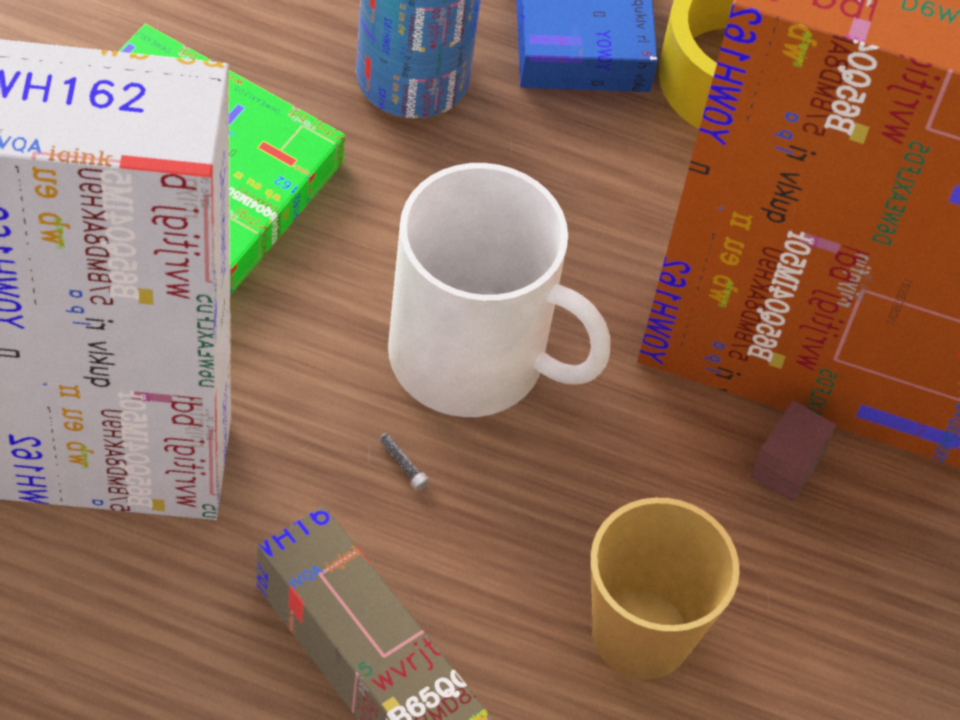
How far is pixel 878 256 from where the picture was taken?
1124mm

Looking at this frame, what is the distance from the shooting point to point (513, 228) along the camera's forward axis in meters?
1.22

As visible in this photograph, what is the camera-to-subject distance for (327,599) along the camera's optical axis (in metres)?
1.12

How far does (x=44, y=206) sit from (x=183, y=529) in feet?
0.87

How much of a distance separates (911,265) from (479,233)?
9.28 inches

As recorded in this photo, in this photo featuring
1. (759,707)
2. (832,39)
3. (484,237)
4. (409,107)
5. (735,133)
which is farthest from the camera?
(409,107)

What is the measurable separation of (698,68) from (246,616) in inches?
15.97

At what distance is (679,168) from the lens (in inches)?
52.62

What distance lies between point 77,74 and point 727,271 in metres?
0.36

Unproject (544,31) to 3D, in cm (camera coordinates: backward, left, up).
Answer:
(-134.4, -3.7, 18.8)

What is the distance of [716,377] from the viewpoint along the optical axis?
1.25 meters

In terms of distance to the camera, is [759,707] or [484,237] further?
[484,237]

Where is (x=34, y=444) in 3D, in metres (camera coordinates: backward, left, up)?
(-1.136, 0.216, -0.041)

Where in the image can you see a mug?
[483,254]

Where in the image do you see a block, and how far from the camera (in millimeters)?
[793,450], 1207 millimeters

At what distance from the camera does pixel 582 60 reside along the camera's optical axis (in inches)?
52.66

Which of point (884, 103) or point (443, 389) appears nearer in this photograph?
point (884, 103)

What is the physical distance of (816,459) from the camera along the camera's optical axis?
1.22 metres

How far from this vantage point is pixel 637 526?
1140mm
